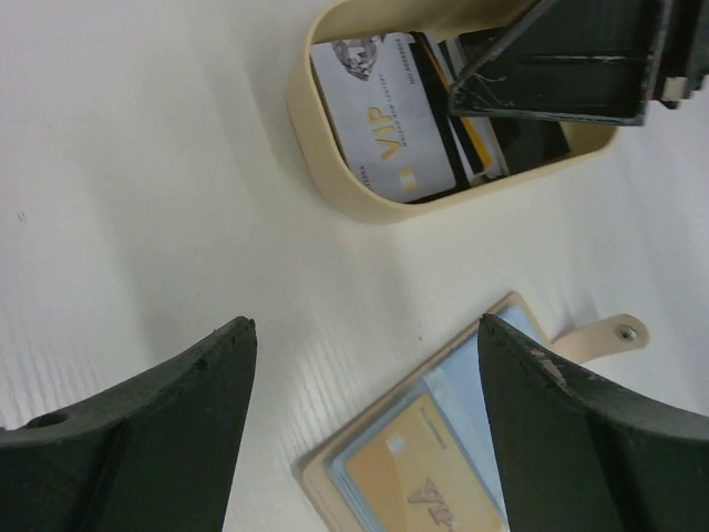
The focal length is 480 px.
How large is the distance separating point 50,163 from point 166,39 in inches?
3.01

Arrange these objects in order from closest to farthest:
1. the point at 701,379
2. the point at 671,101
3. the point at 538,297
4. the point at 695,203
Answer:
the point at 671,101 → the point at 538,297 → the point at 701,379 → the point at 695,203

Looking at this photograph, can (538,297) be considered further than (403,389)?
Yes

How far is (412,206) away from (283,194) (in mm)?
65

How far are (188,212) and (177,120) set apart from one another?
0.043 m

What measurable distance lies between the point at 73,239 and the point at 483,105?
0.183 metres

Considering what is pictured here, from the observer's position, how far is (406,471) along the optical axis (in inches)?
8.92

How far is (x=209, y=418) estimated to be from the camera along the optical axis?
105mm

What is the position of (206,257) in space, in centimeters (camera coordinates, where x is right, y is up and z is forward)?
(-6.6, 0.4, 21.6)

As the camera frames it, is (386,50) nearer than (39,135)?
No

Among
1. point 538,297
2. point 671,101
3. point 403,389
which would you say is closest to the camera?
point 671,101

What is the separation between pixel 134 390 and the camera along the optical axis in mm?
89

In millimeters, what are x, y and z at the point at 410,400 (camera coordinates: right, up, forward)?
(28, -66, 235)

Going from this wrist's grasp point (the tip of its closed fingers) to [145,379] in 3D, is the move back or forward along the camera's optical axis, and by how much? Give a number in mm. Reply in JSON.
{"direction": "back", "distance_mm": 54}

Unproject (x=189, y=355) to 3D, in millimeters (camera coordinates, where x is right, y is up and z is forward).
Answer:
(-37, -20, 109)

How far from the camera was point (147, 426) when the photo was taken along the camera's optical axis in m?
0.077

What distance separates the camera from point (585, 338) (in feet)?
0.912

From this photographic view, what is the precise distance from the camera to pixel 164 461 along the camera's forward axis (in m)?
0.083

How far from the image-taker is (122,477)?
2.73 inches

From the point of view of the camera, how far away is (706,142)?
371 mm

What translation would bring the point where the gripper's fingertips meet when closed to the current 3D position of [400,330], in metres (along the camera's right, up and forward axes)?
(0.020, -0.014, 0.098)

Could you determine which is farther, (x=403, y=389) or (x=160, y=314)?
(x=403, y=389)

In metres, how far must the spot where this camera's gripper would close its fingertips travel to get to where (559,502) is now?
0.078

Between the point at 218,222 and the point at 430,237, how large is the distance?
11.1cm

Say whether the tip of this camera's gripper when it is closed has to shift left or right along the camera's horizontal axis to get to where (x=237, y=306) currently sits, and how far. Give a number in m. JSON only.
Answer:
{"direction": "left", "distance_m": 0.056}

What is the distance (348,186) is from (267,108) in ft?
0.213

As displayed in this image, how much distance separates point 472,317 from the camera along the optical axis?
265 mm
